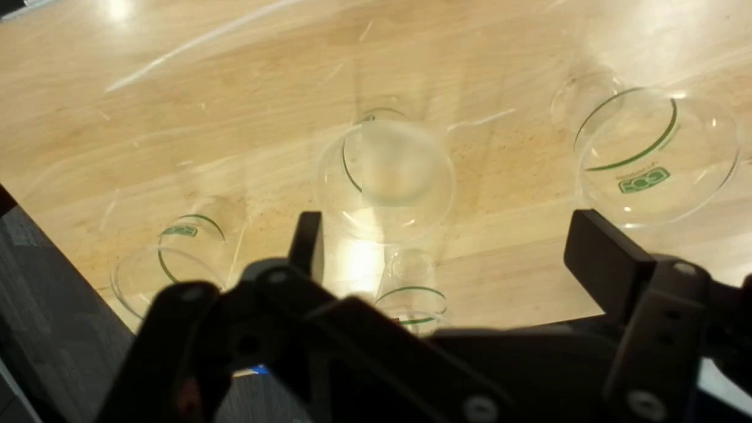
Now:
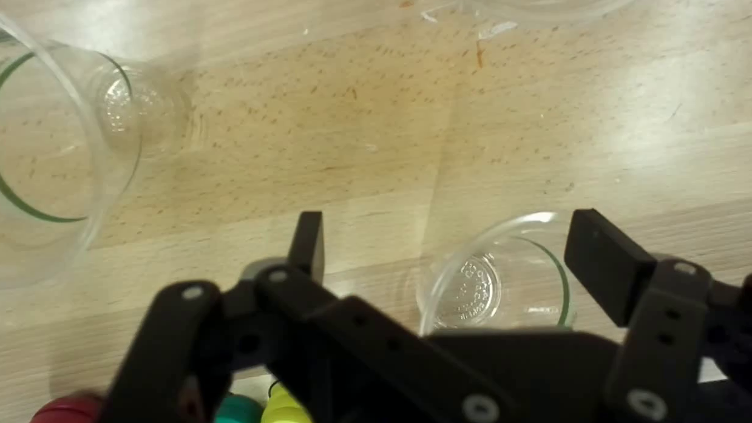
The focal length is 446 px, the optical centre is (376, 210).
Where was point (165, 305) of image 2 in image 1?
on the gripper
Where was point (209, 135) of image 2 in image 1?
[257, 225]
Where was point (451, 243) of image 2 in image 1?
[399, 267]
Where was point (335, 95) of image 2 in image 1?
[323, 203]
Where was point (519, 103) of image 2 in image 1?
[425, 201]
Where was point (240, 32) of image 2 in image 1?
[266, 178]
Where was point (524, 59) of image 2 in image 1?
[424, 180]
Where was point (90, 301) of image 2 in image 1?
hidden
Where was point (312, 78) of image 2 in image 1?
[309, 196]
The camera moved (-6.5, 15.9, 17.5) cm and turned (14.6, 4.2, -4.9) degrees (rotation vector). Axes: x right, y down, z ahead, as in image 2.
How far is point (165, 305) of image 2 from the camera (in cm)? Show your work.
Same point in image 1: it moves with the camera, so can't triangulate
Depth by eye ≈ 10.1 cm
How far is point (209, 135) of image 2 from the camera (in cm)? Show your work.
Same point in image 1: (257, 225)
Lens distortion: small
Without the rotation = (257, 225) rotated by (-14.6, -4.2, 4.9) degrees = (210, 331)
Disparity in y = 331 - 135 = 196 px
Pixels from centre = 331 - 210 = 121 px
Depth = (focal length × move down - pixels from centre × move ahead) / disparity = (446 × 15.9 - 121 × 17.5) / 196 = (7091.4 - 2117.5) / 196 = 4973.9 / 196 = 25.4 cm
